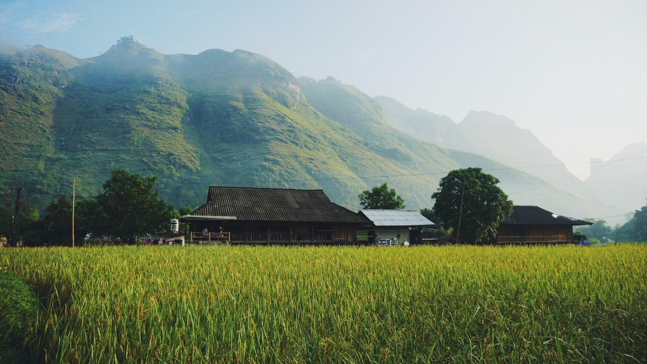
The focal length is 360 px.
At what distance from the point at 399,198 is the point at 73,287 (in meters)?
38.6

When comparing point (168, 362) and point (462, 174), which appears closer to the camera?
point (168, 362)

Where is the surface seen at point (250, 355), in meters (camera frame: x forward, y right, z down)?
(2.81, -0.56, 1.35)

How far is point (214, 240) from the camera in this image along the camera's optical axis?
23.8m

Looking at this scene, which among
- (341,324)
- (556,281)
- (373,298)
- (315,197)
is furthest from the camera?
(315,197)

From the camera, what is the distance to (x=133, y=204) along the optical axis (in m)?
28.7

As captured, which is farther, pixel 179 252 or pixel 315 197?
pixel 315 197

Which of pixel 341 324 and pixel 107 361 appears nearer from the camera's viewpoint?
pixel 107 361

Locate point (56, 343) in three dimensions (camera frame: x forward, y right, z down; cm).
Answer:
(343, -255, 155)

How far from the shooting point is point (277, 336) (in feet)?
10.3

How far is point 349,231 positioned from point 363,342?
2619 cm

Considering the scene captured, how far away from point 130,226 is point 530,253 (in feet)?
89.6

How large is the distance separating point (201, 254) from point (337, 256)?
424 centimetres

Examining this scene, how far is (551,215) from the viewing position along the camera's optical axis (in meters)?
37.9

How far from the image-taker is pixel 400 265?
7.94 meters

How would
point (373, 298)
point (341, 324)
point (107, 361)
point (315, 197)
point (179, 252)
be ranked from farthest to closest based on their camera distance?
1. point (315, 197)
2. point (179, 252)
3. point (373, 298)
4. point (341, 324)
5. point (107, 361)

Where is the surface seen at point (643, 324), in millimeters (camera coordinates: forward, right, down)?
(3532, 3108, 1389)

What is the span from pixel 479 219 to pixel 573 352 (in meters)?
30.2

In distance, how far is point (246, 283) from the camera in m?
5.60

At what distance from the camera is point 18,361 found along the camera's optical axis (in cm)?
343

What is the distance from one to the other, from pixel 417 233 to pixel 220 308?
3043 centimetres

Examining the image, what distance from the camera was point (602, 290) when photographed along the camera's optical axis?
5.25 m

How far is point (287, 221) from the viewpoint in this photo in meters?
25.8
